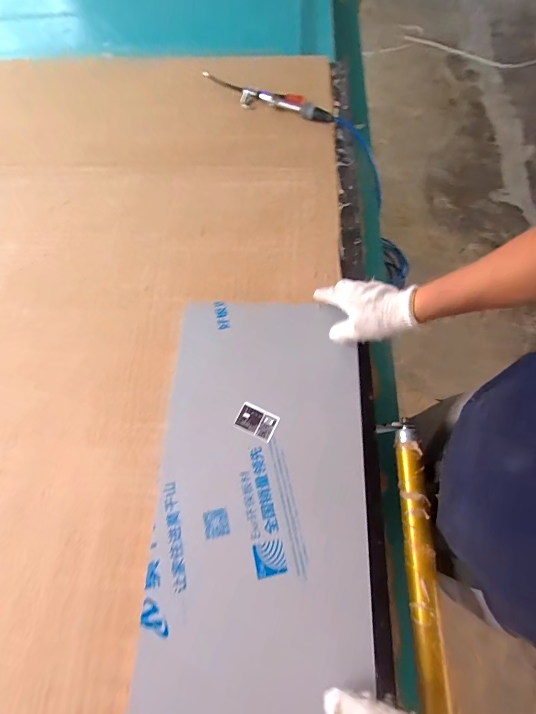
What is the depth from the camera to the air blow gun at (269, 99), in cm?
73.6
